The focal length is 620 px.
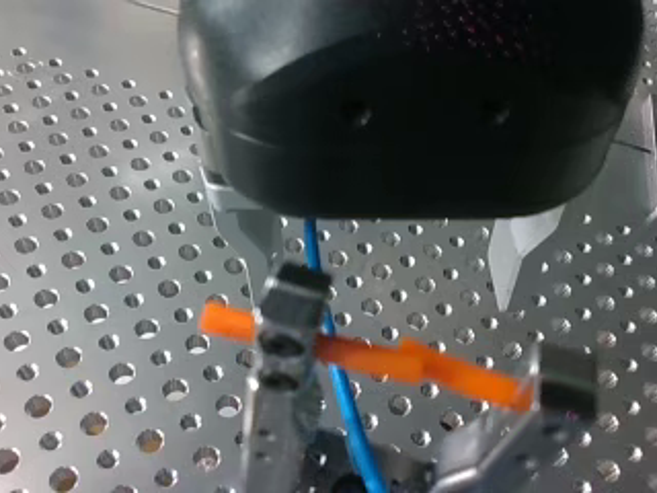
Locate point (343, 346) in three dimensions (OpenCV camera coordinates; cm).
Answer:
(0.1, 0.9, 5.7)

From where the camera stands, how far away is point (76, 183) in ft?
0.929

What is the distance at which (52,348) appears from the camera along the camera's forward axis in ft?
0.749

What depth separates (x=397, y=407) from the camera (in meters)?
0.232

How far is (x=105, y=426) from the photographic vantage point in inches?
8.41

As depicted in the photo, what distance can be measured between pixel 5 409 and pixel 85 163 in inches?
4.68

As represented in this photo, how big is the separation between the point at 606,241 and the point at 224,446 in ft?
0.674

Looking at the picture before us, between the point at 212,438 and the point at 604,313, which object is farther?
the point at 604,313

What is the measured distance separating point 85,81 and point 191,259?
4.95 inches

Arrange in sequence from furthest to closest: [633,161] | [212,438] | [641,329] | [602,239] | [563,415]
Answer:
1. [633,161]
2. [602,239]
3. [641,329]
4. [212,438]
5. [563,415]

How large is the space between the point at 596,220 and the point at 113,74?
25.5 cm

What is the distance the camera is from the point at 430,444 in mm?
223

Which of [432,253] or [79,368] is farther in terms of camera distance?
[432,253]

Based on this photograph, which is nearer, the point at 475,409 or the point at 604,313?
the point at 475,409

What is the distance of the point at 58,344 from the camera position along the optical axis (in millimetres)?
230

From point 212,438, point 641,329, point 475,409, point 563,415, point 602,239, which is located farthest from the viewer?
point 602,239

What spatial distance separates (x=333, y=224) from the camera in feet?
0.930

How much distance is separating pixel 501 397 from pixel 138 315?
0.203 meters

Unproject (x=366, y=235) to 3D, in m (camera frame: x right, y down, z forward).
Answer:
(0.017, -0.005, 0.282)

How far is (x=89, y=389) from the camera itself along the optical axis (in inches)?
8.77

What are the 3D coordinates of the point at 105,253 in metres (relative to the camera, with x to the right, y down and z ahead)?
(-0.093, 0.003, 0.263)

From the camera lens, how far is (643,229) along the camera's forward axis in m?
0.310

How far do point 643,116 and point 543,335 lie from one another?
0.186m
